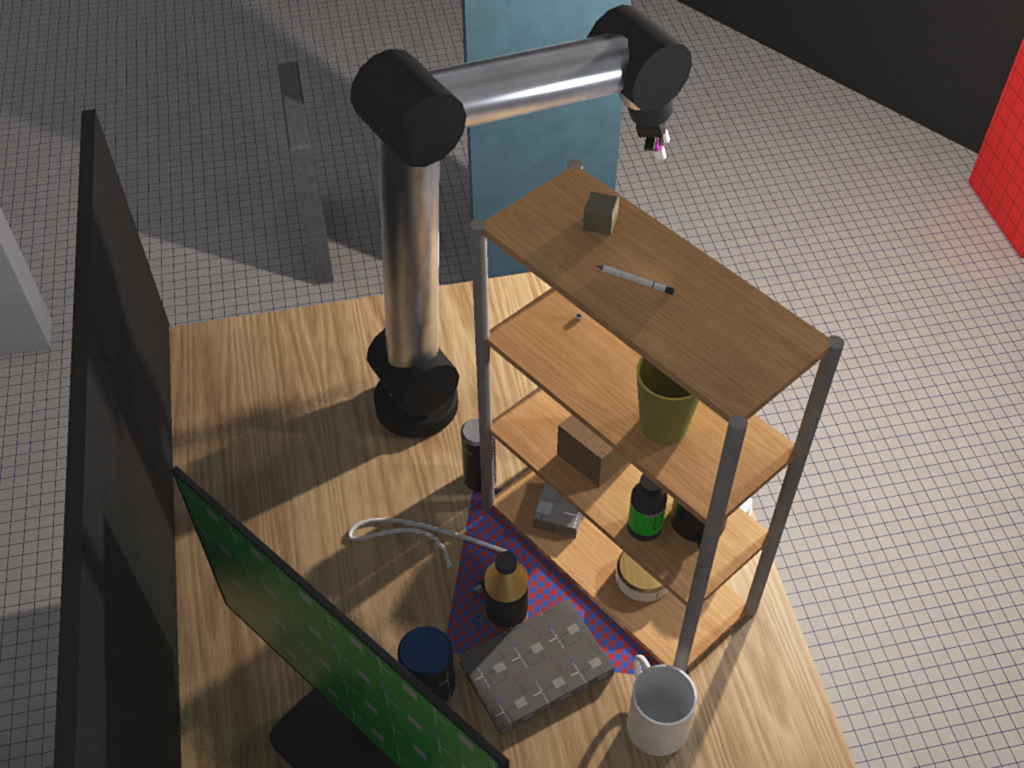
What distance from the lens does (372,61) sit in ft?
4.894

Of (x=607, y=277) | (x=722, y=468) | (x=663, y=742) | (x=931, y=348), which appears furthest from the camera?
(x=931, y=348)

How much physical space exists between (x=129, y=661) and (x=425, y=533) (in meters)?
0.536

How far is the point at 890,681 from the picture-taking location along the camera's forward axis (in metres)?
2.540

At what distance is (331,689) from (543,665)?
1.019ft

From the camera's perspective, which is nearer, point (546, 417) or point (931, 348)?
point (546, 417)

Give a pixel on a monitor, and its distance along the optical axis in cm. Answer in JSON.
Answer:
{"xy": [330, 663], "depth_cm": 141.2}

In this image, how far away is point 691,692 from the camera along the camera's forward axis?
154.3cm

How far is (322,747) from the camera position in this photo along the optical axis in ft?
5.173

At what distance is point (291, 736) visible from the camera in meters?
1.587

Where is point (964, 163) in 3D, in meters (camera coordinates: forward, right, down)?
(3.632, 1.412, -0.688)

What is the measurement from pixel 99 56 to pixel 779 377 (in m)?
3.453

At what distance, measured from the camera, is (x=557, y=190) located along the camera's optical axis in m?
1.411

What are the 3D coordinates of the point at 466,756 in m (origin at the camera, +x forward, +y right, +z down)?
(1.234, -0.048, 0.395)

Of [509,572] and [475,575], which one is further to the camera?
[475,575]

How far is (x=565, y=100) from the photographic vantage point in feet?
5.246

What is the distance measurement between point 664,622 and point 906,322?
5.980 ft

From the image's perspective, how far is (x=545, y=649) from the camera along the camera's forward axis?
1.652 metres
